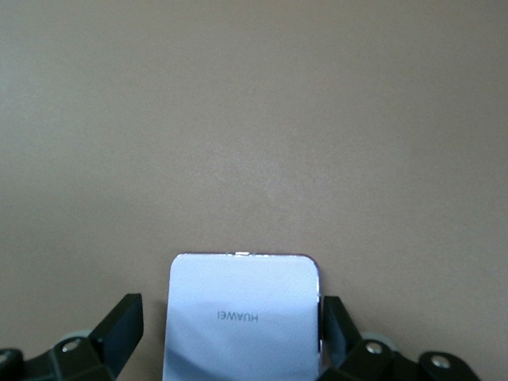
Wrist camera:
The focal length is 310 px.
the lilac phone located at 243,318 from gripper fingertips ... 15 millimetres
